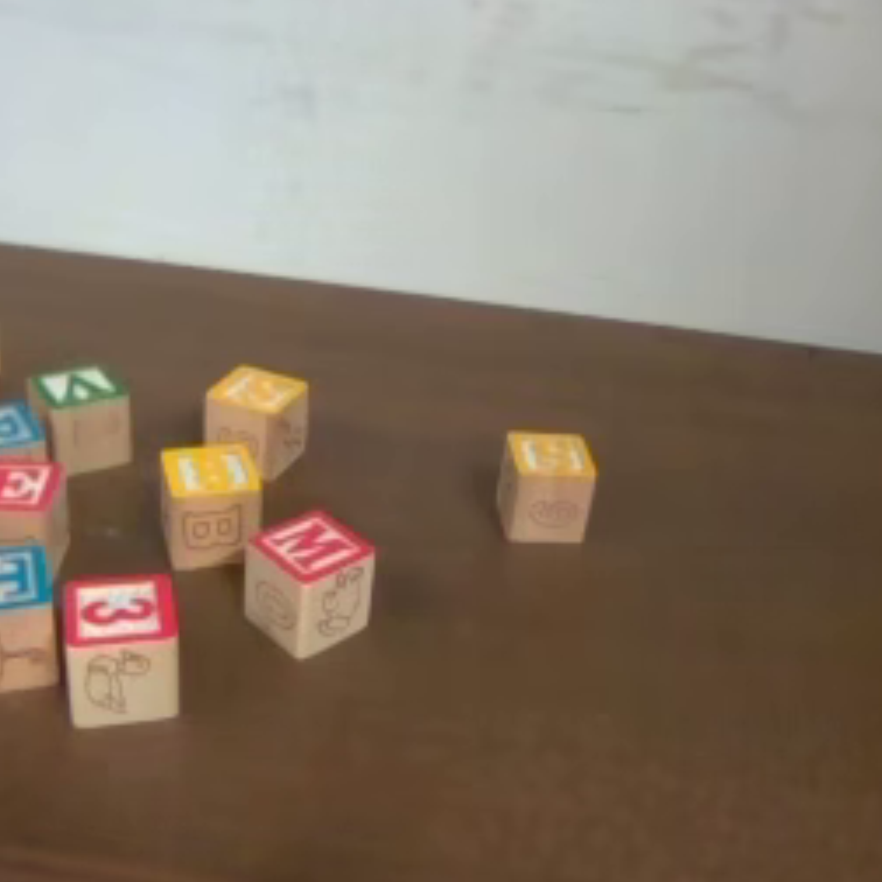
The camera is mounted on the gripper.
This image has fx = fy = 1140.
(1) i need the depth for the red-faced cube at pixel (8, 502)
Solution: 0.364 meters.
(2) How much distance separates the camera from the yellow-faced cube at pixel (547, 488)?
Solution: 0.422 meters.
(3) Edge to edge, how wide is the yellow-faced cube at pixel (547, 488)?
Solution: 0.035 meters.
